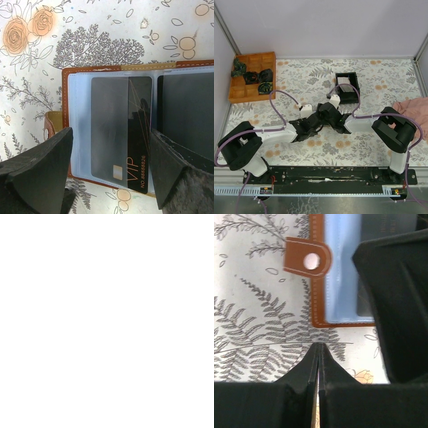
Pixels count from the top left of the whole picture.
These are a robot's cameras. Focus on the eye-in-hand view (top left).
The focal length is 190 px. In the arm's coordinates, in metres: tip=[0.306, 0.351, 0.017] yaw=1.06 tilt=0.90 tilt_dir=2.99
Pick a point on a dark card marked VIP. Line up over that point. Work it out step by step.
Dark card marked VIP: pixel (139, 134)
Spot straight below the gripper: (111, 132)
Error right in the picture ≈ 0.024 m
Error up in the picture ≈ 0.001 m
Picture right, in the arm's axes = (cos(yaw), sin(yaw)) = (cos(1.06), sin(1.06)) = (0.489, 0.872)
Picture up, in the arm's axes = (-sin(yaw), cos(yaw)) = (-0.872, 0.489)
Move = error right * picture right + error up * picture up = 0.024 * (0.489, 0.872) + 0.001 * (-0.872, 0.489) = (0.011, 0.021) m
New position = tip + move = (0.306, 0.351) + (0.011, 0.021) = (0.317, 0.372) m
Length of the move = sqrt(0.011^2 + 0.021^2) = 0.024 m
Lined up before moving (within 0.02 m)? 0.024 >= 0.02, so no
